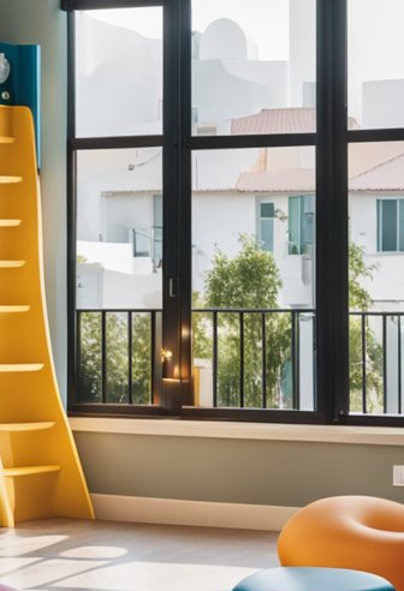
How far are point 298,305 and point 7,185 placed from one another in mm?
1562

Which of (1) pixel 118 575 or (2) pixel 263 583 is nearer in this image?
(2) pixel 263 583

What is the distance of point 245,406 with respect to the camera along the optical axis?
22.1 feet

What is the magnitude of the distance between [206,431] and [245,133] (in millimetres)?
1462

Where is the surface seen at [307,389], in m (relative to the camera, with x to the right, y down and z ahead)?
(0.50, 0.45, 6.62)

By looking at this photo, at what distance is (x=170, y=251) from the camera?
267 inches

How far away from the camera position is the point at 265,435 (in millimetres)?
6495

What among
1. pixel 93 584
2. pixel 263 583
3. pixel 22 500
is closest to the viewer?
pixel 263 583

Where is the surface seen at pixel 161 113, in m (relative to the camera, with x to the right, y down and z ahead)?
(-0.20, -0.92, 6.83)

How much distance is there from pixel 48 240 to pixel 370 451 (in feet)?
6.14

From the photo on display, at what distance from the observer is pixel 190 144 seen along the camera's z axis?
6767mm

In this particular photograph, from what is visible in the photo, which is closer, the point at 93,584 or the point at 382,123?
the point at 93,584

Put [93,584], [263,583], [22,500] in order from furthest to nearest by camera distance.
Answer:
[22,500] > [93,584] > [263,583]

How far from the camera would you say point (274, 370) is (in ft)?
21.9

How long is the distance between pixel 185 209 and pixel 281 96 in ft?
2.40

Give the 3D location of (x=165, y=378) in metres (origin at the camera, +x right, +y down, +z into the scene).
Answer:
(-0.18, 0.41, 6.79)

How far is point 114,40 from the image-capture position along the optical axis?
6903 mm

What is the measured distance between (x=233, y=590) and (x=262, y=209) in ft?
9.94

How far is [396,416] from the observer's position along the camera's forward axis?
21.4 ft

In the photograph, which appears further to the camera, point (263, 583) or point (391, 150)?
point (391, 150)

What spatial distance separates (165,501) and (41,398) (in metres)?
0.78

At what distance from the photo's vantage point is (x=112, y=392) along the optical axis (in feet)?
22.7

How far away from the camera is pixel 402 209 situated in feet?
21.3
